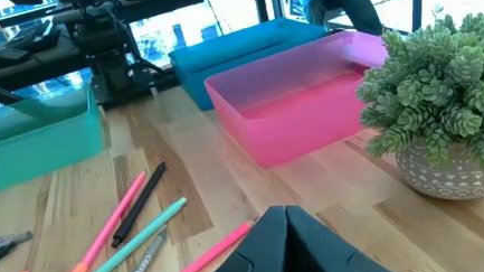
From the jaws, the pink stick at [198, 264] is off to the left as seen in the photo.
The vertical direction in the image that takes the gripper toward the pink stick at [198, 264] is down.
